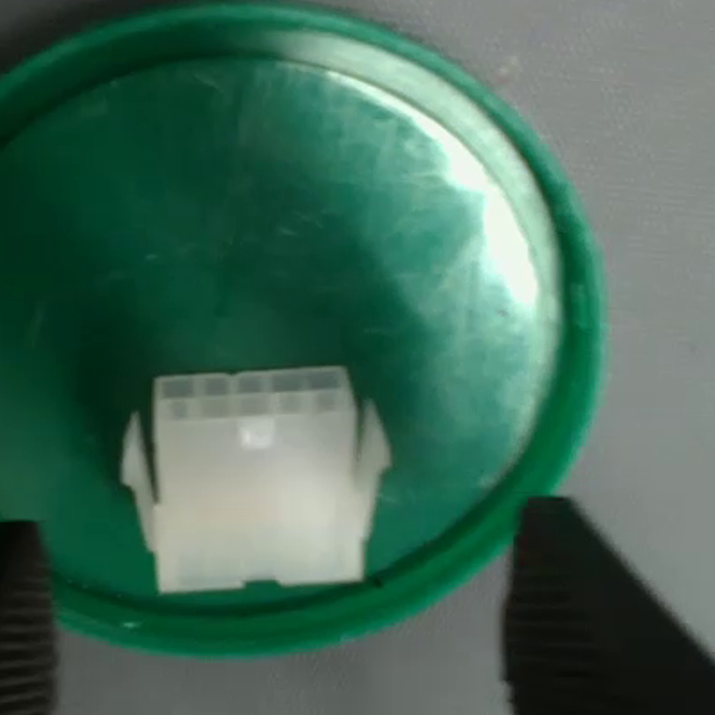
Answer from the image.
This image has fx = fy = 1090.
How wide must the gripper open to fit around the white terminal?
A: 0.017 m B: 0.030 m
B

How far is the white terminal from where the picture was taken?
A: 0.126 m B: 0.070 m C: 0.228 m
A

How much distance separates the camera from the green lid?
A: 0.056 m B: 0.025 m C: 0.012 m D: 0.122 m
D

